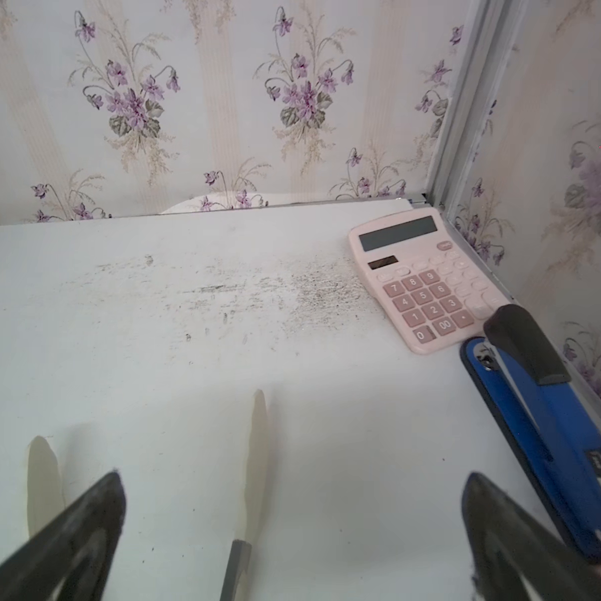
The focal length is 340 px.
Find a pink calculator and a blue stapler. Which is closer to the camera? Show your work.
Pink calculator: at (435, 293), depth ≈ 33.6 cm
Blue stapler: at (512, 361), depth ≈ 25.4 cm
Compare the depths: 25.4 < 33.6
Closer: blue stapler
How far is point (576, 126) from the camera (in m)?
0.338
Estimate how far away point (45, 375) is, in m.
0.297
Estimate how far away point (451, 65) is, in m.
0.449
